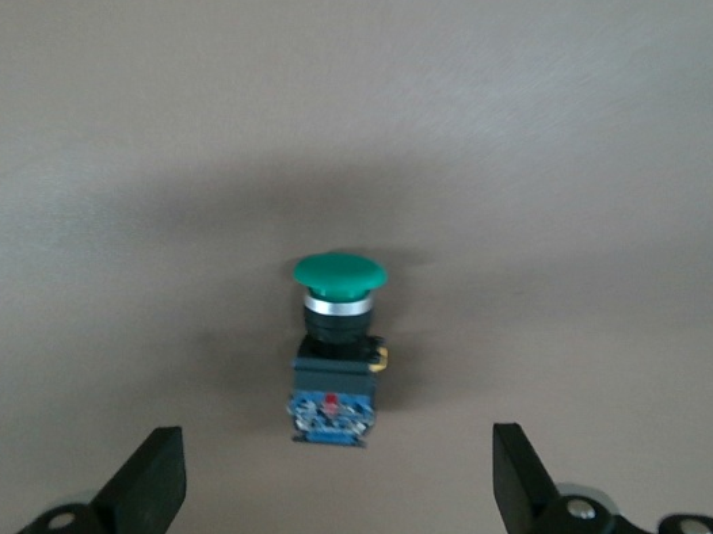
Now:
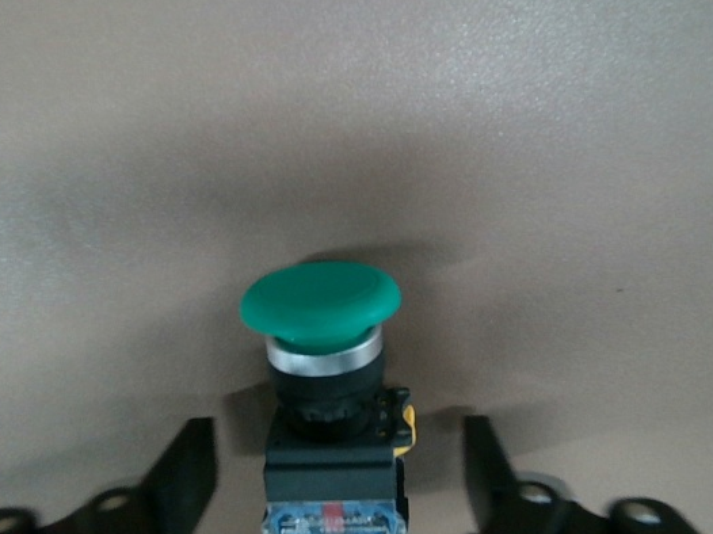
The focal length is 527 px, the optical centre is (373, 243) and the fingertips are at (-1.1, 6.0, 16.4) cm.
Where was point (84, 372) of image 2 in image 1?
[171, 310]
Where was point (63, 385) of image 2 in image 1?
[156, 317]
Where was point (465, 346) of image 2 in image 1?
[425, 316]
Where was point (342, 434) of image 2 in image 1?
[341, 354]
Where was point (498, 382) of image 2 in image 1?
[444, 340]
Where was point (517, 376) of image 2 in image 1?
[458, 336]
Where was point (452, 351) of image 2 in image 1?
[415, 319]
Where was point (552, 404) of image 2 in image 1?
[481, 355]
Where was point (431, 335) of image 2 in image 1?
[402, 307]
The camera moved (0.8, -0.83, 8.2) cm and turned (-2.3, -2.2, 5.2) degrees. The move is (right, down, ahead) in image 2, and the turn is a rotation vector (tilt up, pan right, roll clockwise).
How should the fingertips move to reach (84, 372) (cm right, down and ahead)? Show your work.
In image 1: (171, 310)
Lens distortion: small
With the camera's turn undone = (171, 310) rotated by (2.3, 2.2, -5.2) degrees = (201, 305)
Disparity in x = 201 - 84 = 117 px
Pixels from centre = 201 - 373 = -172 px
Depth = (focal length * move right - pixels from centre * move ahead) / disparity = (527 * 0.8 - (-172) * 8.2) / 117 = (421.6 - (-1410.4)) / 117 = 1832 / 117 = 15.7 cm
Right of the camera: about -8.8 cm
Down from the camera: about 3.9 cm
Offset = (right, down, depth) - fingertips = (-8.8, 3.9, 15.7) - (-1.1, 6.0, 16.4) = (-7.7, -2.1, -0.7) cm
Between the fingers? no
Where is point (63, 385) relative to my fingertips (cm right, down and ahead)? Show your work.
In image 1: (156, 317)
Lens distortion: small
With the camera's turn undone = (156, 317) rotated by (2.3, 2.2, -5.2) degrees = (187, 313)
Disparity in x = 187 - 63 = 124 px
Pixels from centre = 187 - 373 = -186 px
Depth = (focal length * move right - pixels from centre * move ahead) / disparity = (527 * 0.8 - (-186) * 8.2) / 124 = (421.6 - (-1525.2)) / 124 = 1946.8 / 124 = 15.7 cm
Right of the camera: about -9.4 cm
Down from the camera: about 4.3 cm
Offset = (right, down, depth) - fingertips = (-9.4, 4.3, 15.7) - (-1.1, 6.0, 16.4) = (-8.3, -1.7, -0.7) cm
Between the fingers? no
